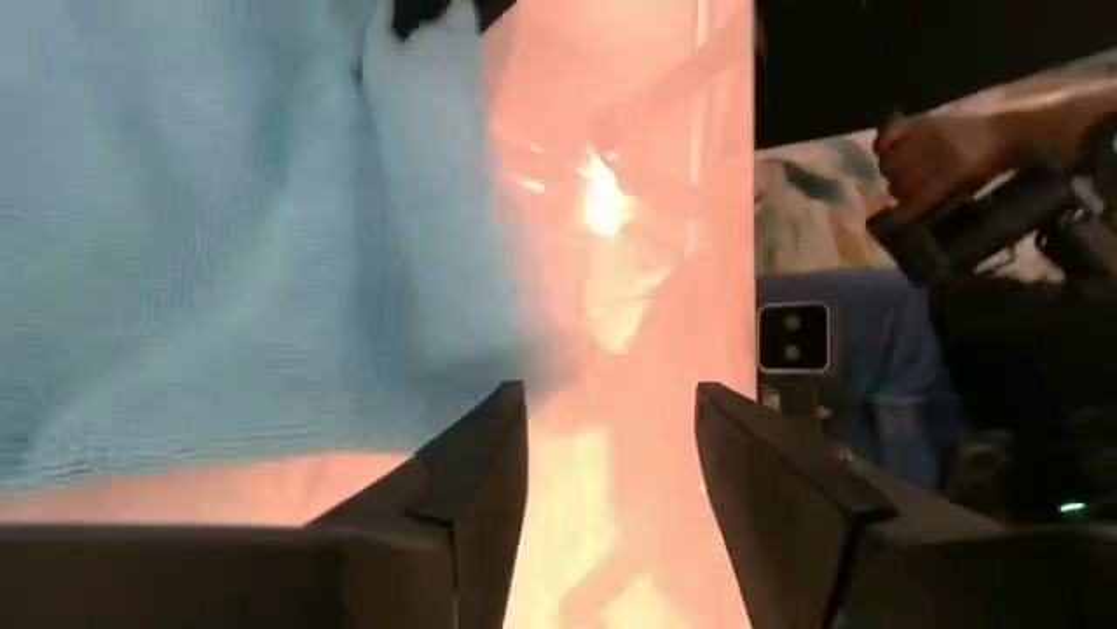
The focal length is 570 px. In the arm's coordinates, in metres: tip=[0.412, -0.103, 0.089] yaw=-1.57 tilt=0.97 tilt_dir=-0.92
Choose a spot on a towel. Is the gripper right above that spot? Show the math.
Towel: pixel (208, 228)
Going straight down, the gripper lands at: (369, 420)
Error right in the picture ≈ -0.048 m
Error up in the picture ≈ 0.047 m
Picture right, in the arm's axes = (cos(yaw), sin(yaw)) = (cos(-1.57), sin(-1.57)) = (0.001, -1.000)
Picture up, in the arm's axes = (-sin(yaw), cos(yaw)) = (1.000, 0.001)
Move = error right × picture right + error up × picture up = -0.048 × (0.001, -1.000) + 0.047 × (1.000, 0.001) = (0.047, 0.048) m
Goal = tip + move = (0.412, -0.103) + (0.047, 0.048) = (0.459, -0.055) m
Distance to move = √(0.047² + 0.048²) = 0.067 m
Lined up (within 0.02 m)? 0.067 ≥ 0.02, so no
